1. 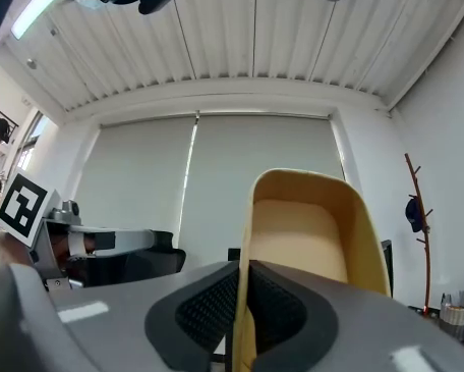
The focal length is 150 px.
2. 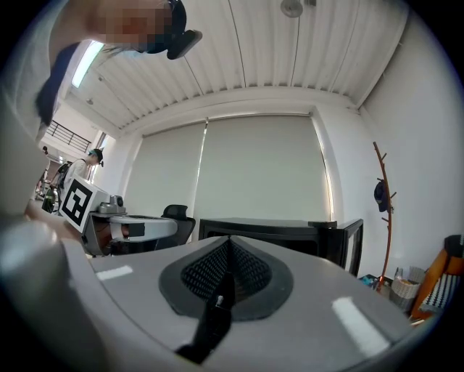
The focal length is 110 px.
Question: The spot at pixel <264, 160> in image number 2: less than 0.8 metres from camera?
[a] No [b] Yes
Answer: [a]

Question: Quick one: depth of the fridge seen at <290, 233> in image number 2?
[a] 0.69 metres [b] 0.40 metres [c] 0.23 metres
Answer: [c]

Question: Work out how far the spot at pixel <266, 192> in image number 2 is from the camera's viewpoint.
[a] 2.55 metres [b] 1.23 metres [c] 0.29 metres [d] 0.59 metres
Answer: [b]

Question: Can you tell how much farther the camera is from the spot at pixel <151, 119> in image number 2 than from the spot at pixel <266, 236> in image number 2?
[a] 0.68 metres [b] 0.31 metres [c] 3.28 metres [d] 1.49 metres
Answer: [d]

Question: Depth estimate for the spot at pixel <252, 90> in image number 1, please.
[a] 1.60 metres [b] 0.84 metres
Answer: [a]

